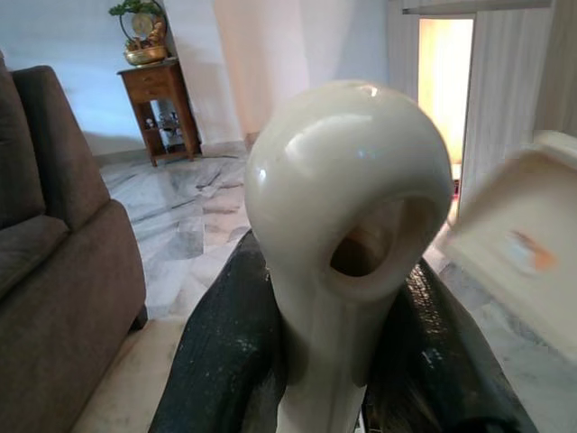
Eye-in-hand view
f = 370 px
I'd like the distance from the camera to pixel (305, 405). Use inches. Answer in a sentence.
Seen from the camera, pixel (305, 405) lies at a depth of 3.1 in.
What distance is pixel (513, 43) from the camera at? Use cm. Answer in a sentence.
Pixel (513, 43) appears at a camera distance of 87.7 cm.
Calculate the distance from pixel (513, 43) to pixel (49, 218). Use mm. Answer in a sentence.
The 3D distance between pixel (513, 43) and pixel (49, 218) comes to 1159 mm.
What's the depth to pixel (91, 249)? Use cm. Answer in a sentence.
Pixel (91, 249) is at a depth of 89.3 cm.
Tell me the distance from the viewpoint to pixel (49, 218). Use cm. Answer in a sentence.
In this image, the depth of pixel (49, 218) is roughly 82.4 cm.
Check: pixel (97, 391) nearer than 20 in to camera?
no
